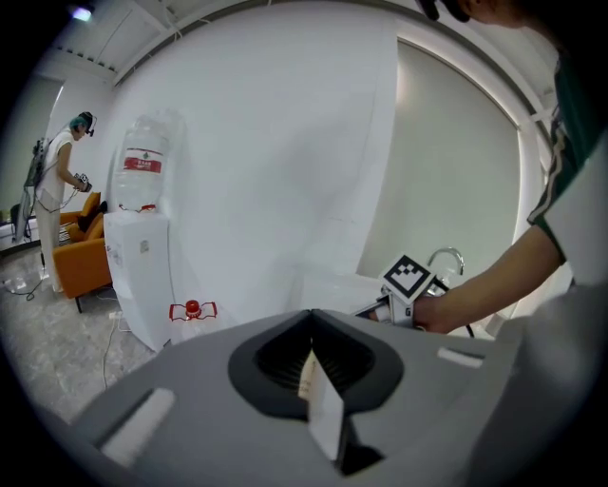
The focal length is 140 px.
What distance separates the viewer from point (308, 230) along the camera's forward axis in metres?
0.533

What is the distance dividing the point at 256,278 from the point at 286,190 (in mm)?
387

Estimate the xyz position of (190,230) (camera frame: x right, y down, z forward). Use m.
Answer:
(-0.573, -0.056, 0.597)

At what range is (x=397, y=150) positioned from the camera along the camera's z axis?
56.8cm

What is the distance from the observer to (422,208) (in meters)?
0.608

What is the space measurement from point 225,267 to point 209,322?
0.282 m

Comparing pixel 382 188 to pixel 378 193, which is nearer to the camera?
pixel 378 193

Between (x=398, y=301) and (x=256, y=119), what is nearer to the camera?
(x=398, y=301)

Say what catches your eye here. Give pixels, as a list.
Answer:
- thin cream strip (319, 399)
- white dispenser (133, 277)

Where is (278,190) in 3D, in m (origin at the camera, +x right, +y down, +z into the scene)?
(-0.102, -0.194, 0.519)

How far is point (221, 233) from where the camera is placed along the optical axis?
22.73 inches

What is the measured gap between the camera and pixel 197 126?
499 millimetres

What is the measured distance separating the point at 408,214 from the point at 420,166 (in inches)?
10.35

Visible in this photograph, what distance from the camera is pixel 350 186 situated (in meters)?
0.488

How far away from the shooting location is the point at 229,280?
61.5cm

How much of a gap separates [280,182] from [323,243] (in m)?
0.285

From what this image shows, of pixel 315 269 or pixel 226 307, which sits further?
pixel 226 307

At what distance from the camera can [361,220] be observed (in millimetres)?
506
